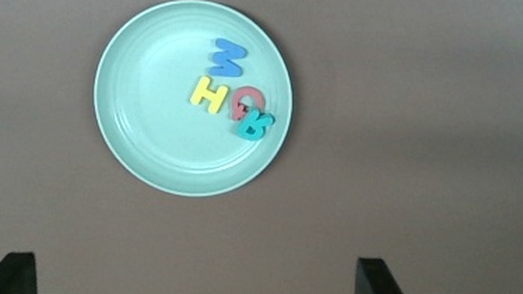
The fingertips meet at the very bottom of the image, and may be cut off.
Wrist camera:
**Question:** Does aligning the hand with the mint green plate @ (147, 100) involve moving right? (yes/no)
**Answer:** no

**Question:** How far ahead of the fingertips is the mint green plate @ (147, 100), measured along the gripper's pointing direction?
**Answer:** Around 15.9in forward.

